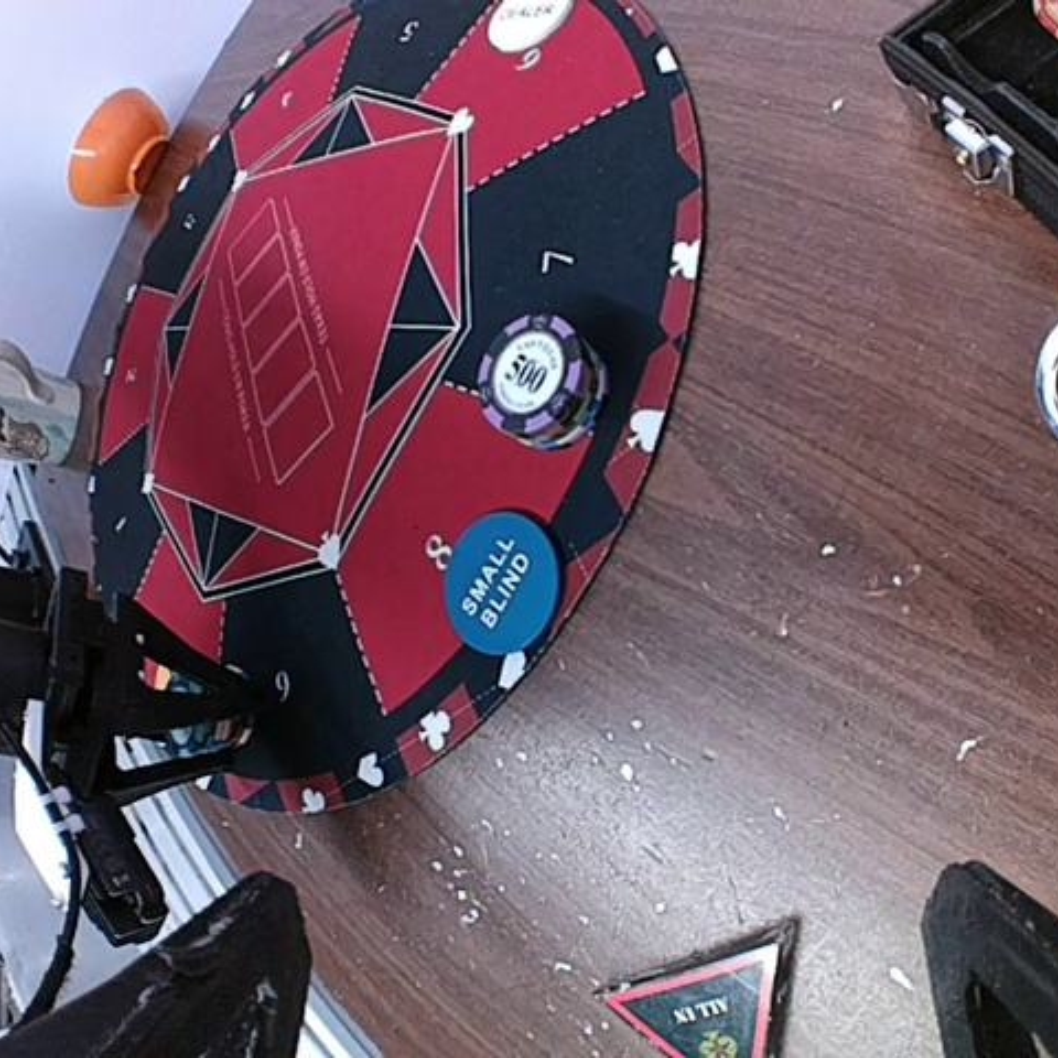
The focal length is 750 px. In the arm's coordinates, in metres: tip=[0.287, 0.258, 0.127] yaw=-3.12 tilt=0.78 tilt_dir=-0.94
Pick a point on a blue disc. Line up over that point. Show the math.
Blue disc: pixel (503, 567)
Going straight down, the gripper lands at: (827, 794)
Error right in the picture ≈ -0.102 m
Error up in the picture ≈ 0.073 m
Picture right, in the arm's axes = (cos(yaw), sin(yaw)) = (cos(-3.12), sin(-3.12)) = (-1.000, -0.022)
Picture up, in the arm's axes = (-sin(yaw), cos(yaw)) = (0.022, -1.000)
Move = error right × picture right + error up × picture up = -0.102 × (-1.000, -0.022) + 0.073 × (0.022, -1.000) = (0.104, -0.071) m
Goal = tip + move = (0.287, 0.258) + (0.104, -0.071) = (0.391, 0.187) m
Distance to move = √(0.104² + (-0.071)²) = 0.126 m
Lined up before the move (within 0.02 m)? 0.126 ≥ 0.02, so no
